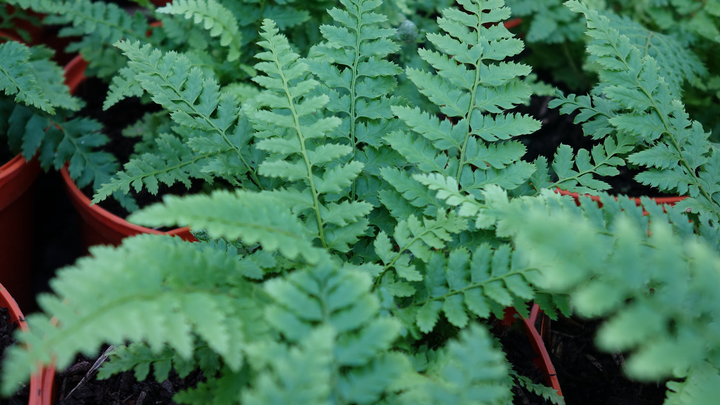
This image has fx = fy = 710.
how wide would u say the fern frond located at (304, 141) is
Roughly 0.056 m.

In this image, which is closer: the thin green stem located at (302, 149) or the green fern leaf located at (237, 220)?
The green fern leaf.

What is the distance between the camera and the fern frond located at (304, 141)?
Roughly 0.426 m.

What distance is there between the thin green stem located at (302, 149) and the green fern leaf located at (237, 220)?
Roughly 0.078 m.

